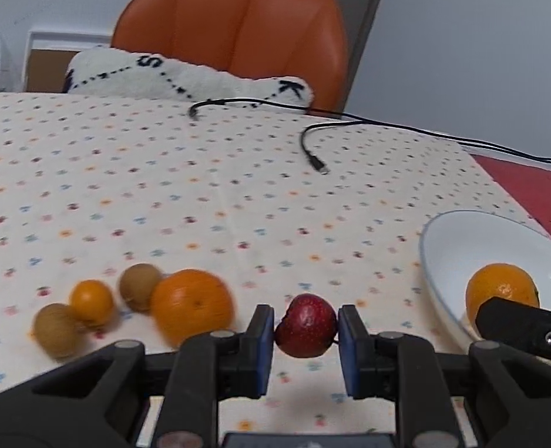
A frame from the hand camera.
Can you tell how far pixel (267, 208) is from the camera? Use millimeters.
Roughly 353 mm from the viewpoint.
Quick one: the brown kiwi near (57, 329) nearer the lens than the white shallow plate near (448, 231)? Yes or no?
Yes.
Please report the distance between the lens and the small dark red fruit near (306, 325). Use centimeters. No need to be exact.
Somewhere near 15 cm.
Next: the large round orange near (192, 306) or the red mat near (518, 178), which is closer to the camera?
The large round orange is in front.
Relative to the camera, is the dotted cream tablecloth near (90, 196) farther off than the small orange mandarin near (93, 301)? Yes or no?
Yes.
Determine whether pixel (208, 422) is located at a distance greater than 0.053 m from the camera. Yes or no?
Yes.
